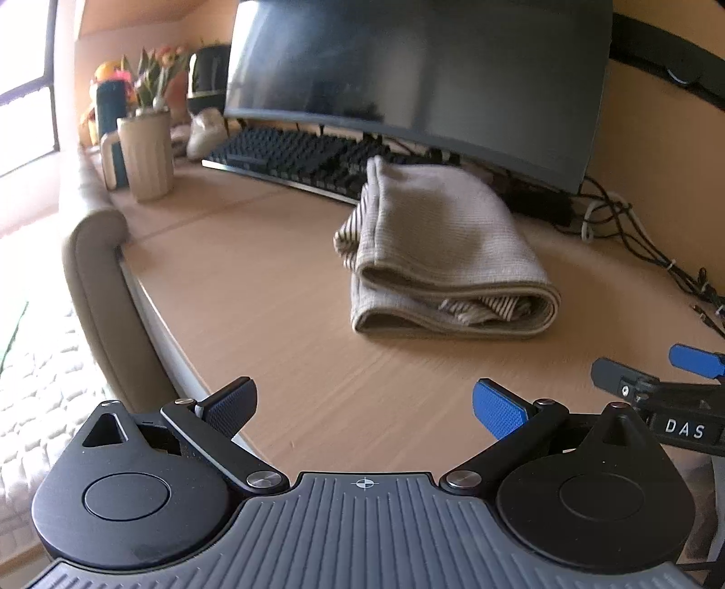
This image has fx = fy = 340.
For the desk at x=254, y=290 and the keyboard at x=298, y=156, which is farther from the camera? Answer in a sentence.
Of the desk at x=254, y=290 and the keyboard at x=298, y=156, the more remote from the camera is the keyboard.
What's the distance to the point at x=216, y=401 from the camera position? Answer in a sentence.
The depth of the point at x=216, y=401 is 10.2 cm.
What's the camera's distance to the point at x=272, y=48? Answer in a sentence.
The point at x=272, y=48 lies at roughly 50.0 cm from the camera.
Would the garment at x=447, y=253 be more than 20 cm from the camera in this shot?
yes
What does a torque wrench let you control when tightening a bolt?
The tightening torque applied
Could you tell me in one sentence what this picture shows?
A black gripper with blue-tipped fingers faces a desk that holds a folded grey cloth item, a keyboard, a monitor and a few things at the back.
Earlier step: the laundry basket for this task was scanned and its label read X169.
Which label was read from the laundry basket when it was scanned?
The laundry basket's label read X169.
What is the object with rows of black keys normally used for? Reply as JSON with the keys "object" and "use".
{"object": "keyboard", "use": "typing text and commands into a computer"}
